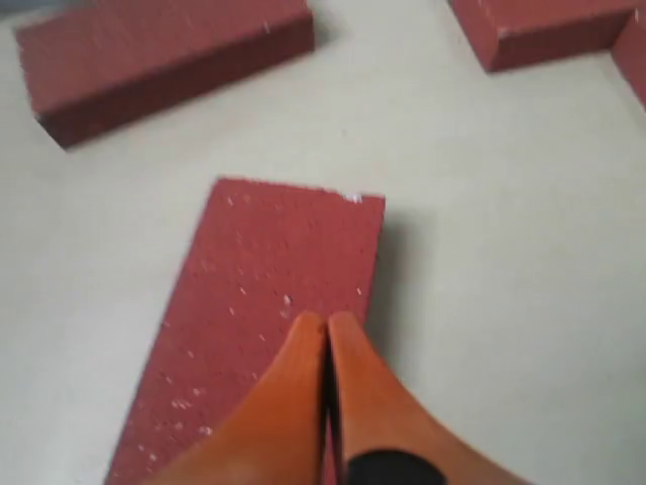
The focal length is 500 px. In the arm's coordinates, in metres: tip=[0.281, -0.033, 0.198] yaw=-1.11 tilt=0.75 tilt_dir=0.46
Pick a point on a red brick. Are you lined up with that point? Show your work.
Red brick: pixel (108, 63)
Going straight down, the gripper lands at: (324, 399)
Offset right in the picture ≈ -0.169 m
Offset up in the picture ≈ 0.248 m
Picture right, in the arm's axes = (cos(yaw), sin(yaw)) = (cos(-1.11), sin(-1.11)) = (0.445, -0.896)
Picture up, in the arm's axes = (-sin(yaw), cos(yaw)) = (0.896, 0.445)
Move = offset right × picture right + offset up × picture up = -0.169 × (0.445, -0.896) + 0.248 × (0.896, 0.445) = (0.147, 0.262) m
Target = tip + move = (0.281, -0.033) + (0.147, 0.262) = (0.428, 0.229) m
Length of the move = √(0.147² + 0.262²) = 0.300 m
Lined up (within 0.02 m)? 0.300 ≥ 0.02, so no
